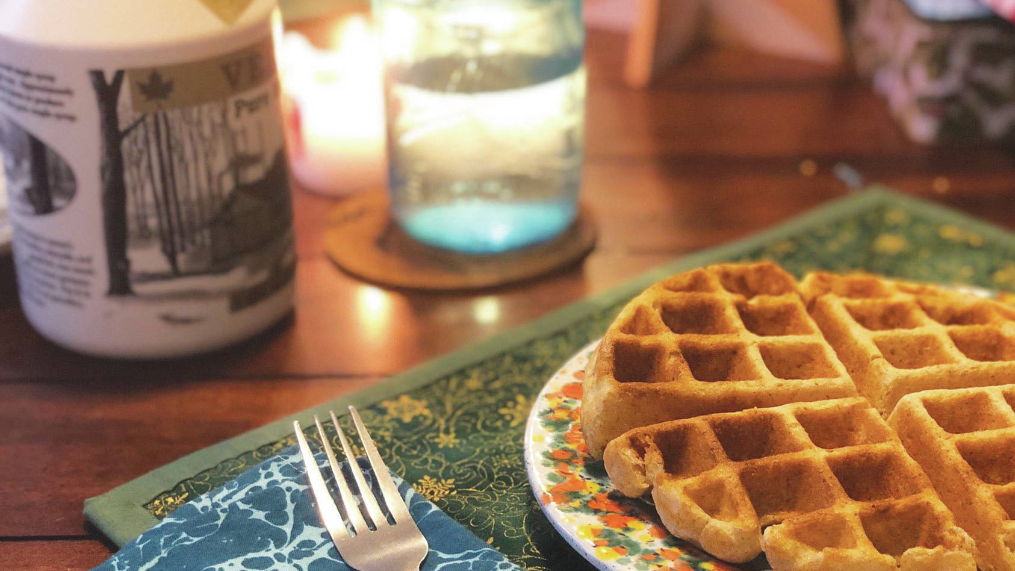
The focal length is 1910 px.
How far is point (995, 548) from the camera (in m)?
0.549
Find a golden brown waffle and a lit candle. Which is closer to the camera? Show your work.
Golden brown waffle: pixel (800, 498), depth ≈ 57.4 cm
Lit candle: pixel (336, 112), depth ≈ 80.7 cm
Depths: 57.4 < 80.7
Closer to the camera: golden brown waffle
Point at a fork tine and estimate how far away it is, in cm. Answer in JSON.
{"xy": [360, 478], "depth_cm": 58.7}
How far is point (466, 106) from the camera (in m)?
0.738
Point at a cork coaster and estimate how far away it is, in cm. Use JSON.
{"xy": [434, 266], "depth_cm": 76.4}
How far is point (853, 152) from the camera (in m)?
0.884
